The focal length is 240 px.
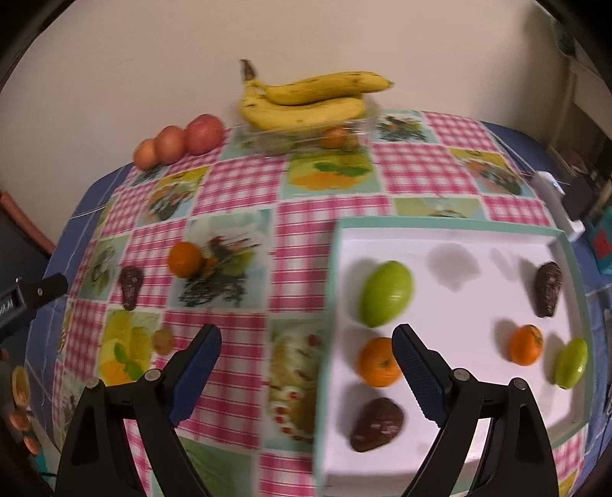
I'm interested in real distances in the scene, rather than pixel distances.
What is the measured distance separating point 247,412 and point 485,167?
0.414 meters

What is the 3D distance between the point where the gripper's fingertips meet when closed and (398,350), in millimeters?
53

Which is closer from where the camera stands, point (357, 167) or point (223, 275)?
point (223, 275)

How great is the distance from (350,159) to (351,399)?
271mm

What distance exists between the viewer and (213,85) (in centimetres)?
33.0

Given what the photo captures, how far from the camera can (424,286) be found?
7.30 inches

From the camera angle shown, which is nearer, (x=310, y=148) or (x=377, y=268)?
(x=377, y=268)

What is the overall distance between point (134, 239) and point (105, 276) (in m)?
0.079

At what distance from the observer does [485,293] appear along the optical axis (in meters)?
0.169

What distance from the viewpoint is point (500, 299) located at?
0.162 m

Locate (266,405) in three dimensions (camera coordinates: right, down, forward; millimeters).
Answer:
(-32, 115, 163)

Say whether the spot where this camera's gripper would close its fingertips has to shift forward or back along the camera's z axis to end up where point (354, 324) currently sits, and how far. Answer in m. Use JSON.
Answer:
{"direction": "forward", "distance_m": 0.052}

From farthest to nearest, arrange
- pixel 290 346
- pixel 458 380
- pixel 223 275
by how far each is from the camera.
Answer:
pixel 223 275, pixel 290 346, pixel 458 380

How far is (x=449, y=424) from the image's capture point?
4.5 centimetres

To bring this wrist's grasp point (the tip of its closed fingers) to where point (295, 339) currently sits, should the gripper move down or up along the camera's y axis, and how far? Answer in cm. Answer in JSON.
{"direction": "down", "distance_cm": 2.7}

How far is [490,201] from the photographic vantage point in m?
0.210

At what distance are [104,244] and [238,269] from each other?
0.986ft

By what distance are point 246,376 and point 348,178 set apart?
0.234 m

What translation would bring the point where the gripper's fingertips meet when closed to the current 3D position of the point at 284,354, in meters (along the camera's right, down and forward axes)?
(-0.018, 0.039, 0.053)

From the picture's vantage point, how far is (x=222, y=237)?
254 mm

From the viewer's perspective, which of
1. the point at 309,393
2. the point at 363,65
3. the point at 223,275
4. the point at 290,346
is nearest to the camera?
the point at 309,393

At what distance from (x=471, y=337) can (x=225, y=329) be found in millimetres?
218

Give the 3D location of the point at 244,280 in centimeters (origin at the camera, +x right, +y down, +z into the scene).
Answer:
(-5.9, 1.7, 22.3)

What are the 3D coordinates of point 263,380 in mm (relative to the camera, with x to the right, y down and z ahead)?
(-34, 96, 174)

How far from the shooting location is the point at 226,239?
252mm

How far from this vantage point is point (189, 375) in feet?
0.235
